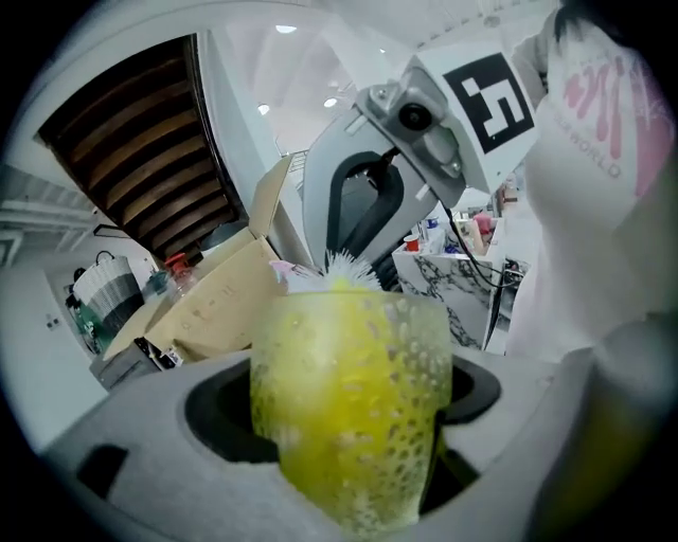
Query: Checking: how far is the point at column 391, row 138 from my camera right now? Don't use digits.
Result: Eight centimetres.
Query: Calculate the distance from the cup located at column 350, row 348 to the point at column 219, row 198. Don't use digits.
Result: Two hundred thirty-four centimetres.
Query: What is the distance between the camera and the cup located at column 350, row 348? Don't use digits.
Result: Six centimetres.
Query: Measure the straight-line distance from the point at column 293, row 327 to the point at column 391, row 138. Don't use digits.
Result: Twelve centimetres.
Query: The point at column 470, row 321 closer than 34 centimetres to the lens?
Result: No.
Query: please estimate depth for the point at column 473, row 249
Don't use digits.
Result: Sixty-six centimetres.
